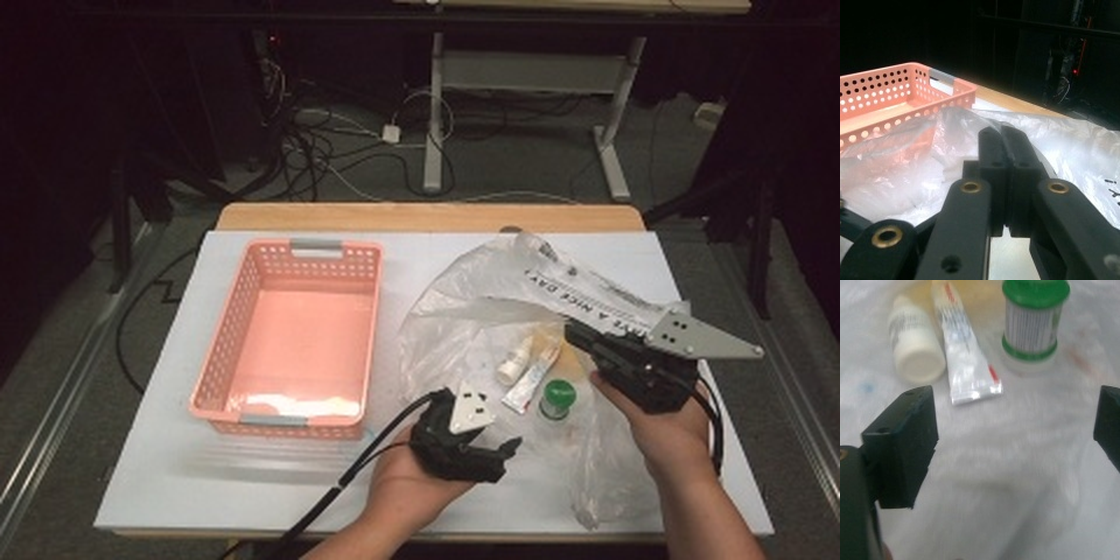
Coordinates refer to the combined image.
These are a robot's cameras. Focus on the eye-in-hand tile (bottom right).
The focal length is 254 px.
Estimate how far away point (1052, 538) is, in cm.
12.2
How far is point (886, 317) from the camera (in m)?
0.210
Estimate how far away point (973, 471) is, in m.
0.139
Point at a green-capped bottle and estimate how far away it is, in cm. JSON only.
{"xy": [1030, 317], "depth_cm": 14.7}
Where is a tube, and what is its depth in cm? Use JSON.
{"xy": [966, 350], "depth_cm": 18.0}
